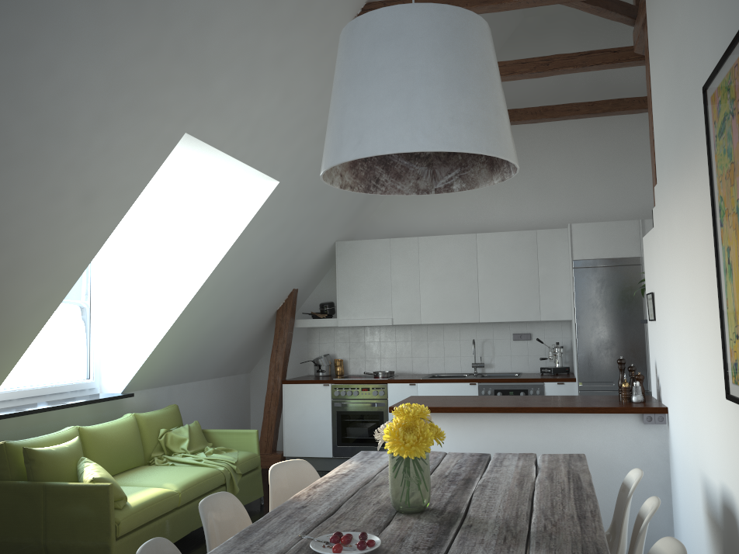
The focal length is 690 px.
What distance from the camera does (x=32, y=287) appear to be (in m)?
3.84

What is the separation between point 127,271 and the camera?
5690 millimetres

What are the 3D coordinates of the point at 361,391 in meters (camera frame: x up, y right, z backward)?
(-1.14, -0.08, -6.89)

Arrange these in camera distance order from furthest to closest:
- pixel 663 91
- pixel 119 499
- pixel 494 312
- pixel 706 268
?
pixel 494 312 > pixel 119 499 > pixel 663 91 > pixel 706 268

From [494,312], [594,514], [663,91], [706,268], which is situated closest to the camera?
[594,514]

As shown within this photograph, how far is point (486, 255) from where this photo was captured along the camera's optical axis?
6.94 metres

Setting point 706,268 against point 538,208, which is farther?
point 538,208

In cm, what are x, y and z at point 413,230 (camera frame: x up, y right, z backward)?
(52, 49, -763)

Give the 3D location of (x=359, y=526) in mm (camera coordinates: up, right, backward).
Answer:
(-807, -34, -2236)

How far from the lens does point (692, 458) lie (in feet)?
11.0

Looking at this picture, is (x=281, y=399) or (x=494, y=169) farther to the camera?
(x=281, y=399)

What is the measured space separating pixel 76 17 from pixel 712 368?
119 inches

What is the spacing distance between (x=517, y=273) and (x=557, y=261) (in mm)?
407

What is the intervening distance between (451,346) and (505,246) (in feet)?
4.20

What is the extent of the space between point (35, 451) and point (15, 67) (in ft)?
7.36

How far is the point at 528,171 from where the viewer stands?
289 inches

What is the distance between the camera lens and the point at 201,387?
272 inches

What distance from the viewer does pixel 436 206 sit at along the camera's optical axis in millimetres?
7580

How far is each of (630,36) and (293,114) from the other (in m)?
4.23

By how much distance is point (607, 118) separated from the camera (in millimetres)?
7170

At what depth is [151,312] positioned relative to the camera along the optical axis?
5.61 metres

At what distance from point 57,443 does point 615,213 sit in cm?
553

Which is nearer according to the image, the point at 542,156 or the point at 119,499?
the point at 119,499
